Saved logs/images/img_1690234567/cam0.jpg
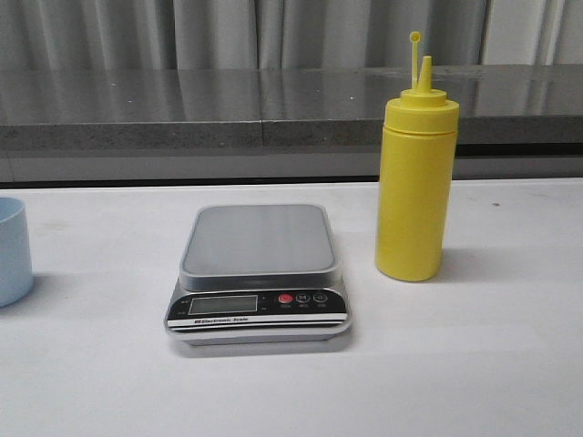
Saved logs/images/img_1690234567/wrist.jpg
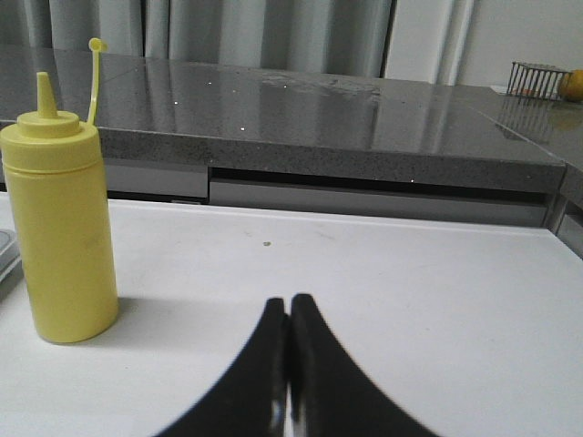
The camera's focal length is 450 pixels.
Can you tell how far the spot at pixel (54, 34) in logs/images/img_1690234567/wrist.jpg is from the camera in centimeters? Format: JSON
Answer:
{"answer_cm": 108.3}
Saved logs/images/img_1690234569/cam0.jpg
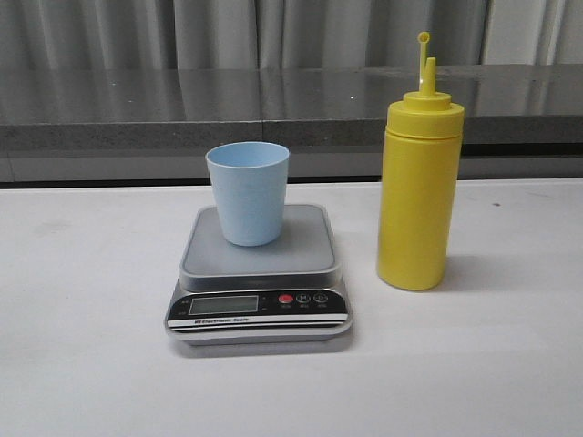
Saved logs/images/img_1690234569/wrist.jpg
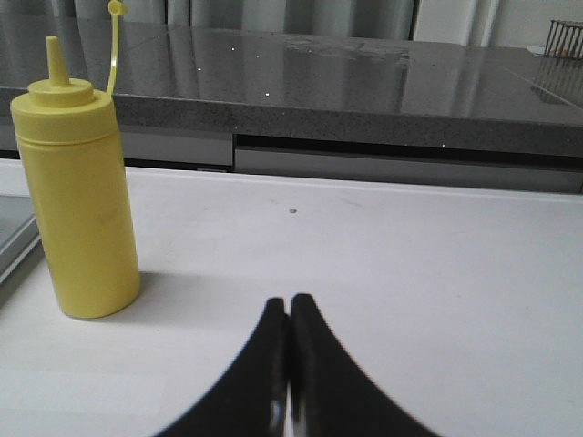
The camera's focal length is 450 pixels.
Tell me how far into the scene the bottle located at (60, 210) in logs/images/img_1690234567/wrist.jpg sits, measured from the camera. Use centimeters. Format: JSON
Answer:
{"answer_cm": 29.8}
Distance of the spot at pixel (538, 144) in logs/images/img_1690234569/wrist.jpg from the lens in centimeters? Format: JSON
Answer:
{"answer_cm": 55.0}
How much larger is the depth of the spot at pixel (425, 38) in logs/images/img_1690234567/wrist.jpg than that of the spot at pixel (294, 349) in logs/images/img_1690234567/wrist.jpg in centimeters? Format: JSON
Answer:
{"answer_cm": 99.5}
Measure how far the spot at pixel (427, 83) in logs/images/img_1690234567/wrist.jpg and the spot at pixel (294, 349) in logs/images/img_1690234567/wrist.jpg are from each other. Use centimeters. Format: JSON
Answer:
{"answer_cm": 111.7}
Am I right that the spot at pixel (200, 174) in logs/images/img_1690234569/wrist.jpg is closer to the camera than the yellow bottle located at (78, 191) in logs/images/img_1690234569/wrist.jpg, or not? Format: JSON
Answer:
{"answer": false}
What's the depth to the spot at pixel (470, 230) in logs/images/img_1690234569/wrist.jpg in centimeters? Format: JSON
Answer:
{"answer_cm": 49.4}
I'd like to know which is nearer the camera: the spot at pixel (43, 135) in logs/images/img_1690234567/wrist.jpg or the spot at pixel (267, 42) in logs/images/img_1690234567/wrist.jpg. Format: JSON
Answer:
{"answer": "spot at pixel (43, 135) in logs/images/img_1690234567/wrist.jpg"}
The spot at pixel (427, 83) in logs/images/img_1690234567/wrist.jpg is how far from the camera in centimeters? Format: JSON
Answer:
{"answer_cm": 110.2}
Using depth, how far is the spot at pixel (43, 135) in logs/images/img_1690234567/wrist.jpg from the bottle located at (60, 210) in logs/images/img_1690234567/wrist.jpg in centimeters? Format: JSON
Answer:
{"answer_cm": 4.9}
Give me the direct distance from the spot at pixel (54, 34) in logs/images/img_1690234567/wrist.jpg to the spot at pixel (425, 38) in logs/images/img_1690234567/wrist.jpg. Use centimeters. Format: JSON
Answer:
{"answer_cm": 88.8}
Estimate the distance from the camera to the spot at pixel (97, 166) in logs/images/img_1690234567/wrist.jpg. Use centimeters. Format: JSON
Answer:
{"answer_cm": 31.6}
